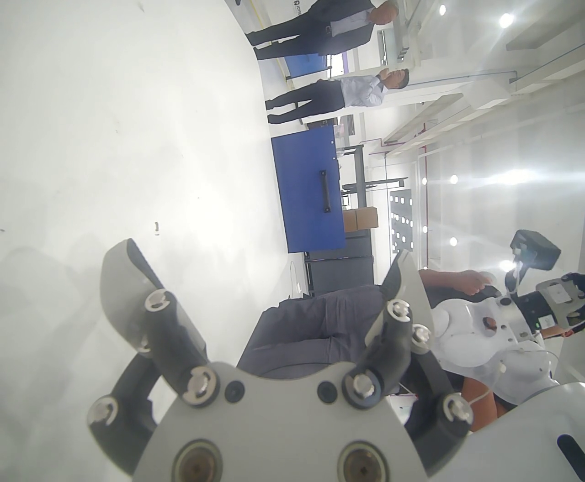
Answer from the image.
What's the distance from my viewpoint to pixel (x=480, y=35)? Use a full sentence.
Pixel (x=480, y=35) has a depth from the camera of 3.62 m.
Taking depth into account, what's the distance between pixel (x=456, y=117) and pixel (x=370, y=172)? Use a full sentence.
Pixel (x=456, y=117) and pixel (x=370, y=172) sit about 2.47 m from each other.
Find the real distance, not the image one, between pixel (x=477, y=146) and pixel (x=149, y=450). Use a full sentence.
In the real scene, pixel (x=477, y=146) and pixel (x=149, y=450) are separated by 6.69 m, point to point.
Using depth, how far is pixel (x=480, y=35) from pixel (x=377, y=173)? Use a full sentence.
Measured point to point, pixel (x=480, y=35) and pixel (x=377, y=173) are 3.68 m apart.
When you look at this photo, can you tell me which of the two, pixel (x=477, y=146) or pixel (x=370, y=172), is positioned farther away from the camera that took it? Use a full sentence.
Seen from the camera, of pixel (x=477, y=146) and pixel (x=370, y=172) the further one is pixel (x=370, y=172).
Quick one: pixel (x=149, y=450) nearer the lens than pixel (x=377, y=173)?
yes
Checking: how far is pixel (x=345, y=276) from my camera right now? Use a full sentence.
The distance from the camera to pixel (x=345, y=276) comes out to 4.17 m.
